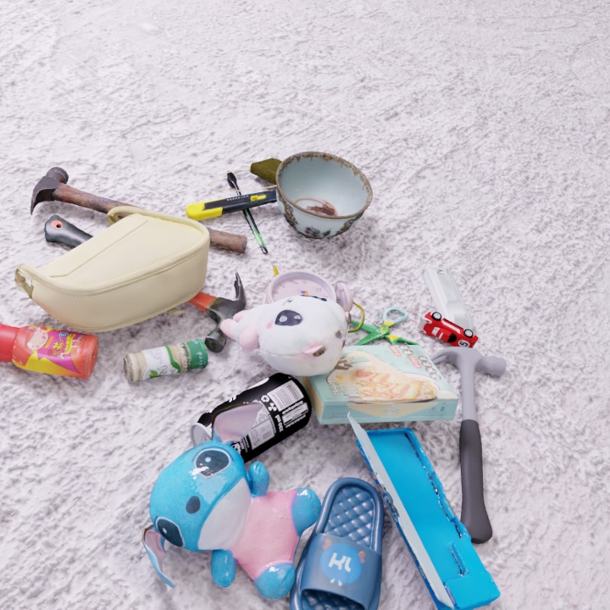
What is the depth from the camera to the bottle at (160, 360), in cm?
104.7
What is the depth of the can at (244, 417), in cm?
99.2
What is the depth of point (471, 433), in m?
1.075
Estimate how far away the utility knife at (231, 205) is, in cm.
127.9
